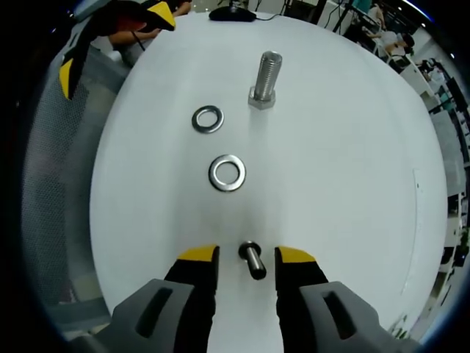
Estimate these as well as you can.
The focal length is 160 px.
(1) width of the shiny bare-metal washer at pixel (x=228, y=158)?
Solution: 35mm.
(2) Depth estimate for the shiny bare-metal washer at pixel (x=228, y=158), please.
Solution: 151mm.
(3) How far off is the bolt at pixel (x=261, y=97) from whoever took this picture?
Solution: 152mm.
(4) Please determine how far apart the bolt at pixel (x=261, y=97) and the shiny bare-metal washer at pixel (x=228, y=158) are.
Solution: 77mm.
